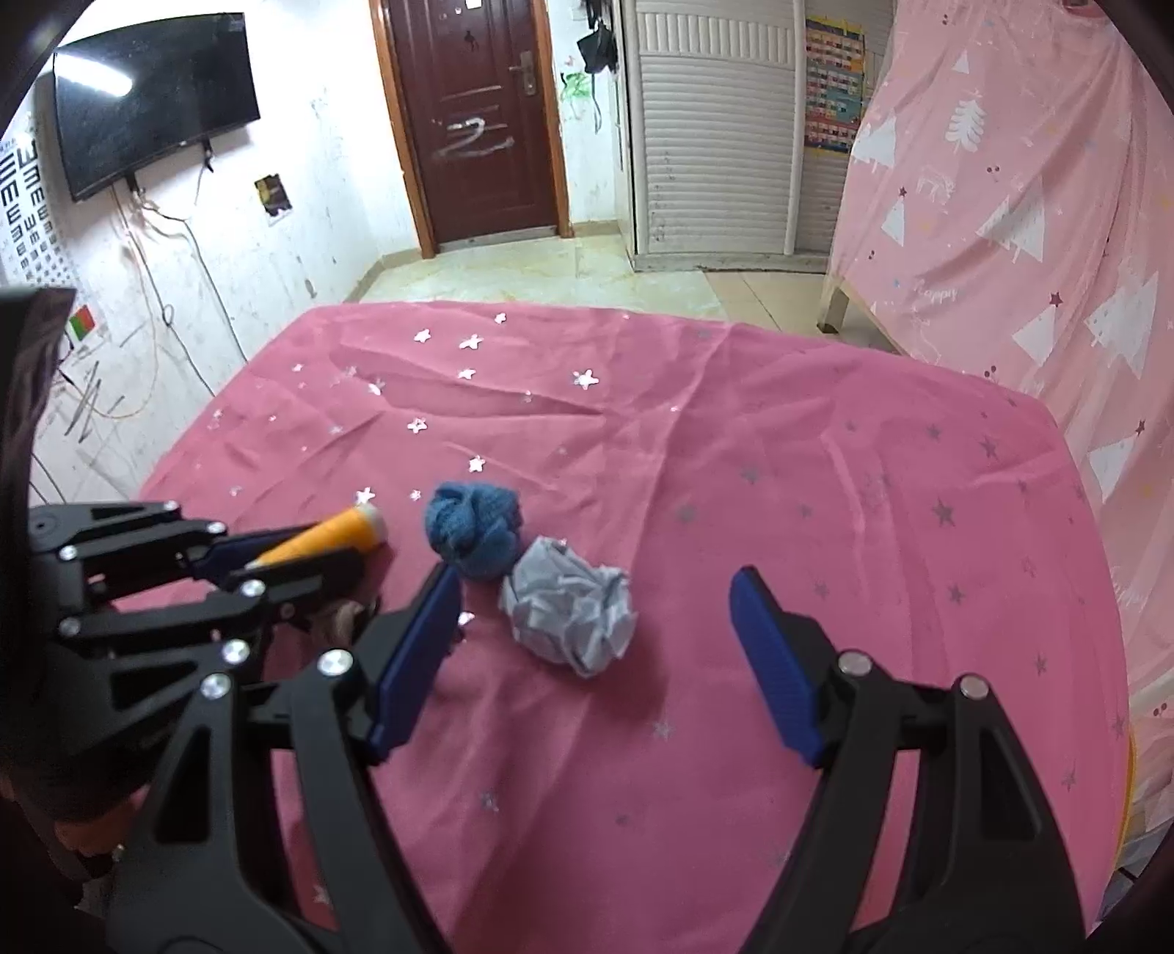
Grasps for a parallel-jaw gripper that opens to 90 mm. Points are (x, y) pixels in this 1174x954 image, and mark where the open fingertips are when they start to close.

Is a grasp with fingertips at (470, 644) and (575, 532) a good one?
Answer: Yes

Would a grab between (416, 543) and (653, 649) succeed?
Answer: Yes

